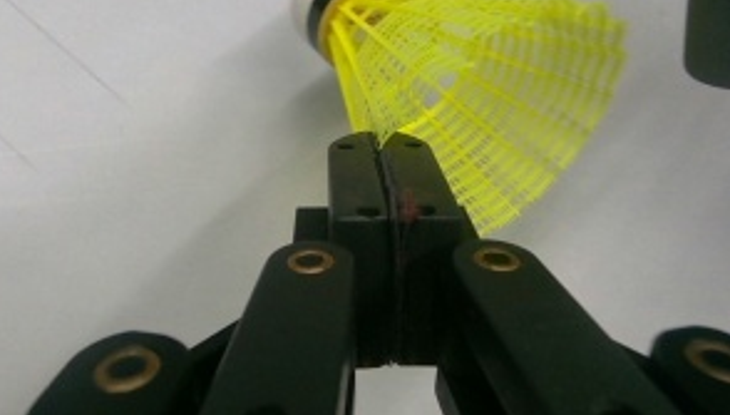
the shuttlecock @ (x=477, y=75) range from camera - 11.8 centimetres
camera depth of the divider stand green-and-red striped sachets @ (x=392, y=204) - No divider stand green-and-red striped sachets in this image
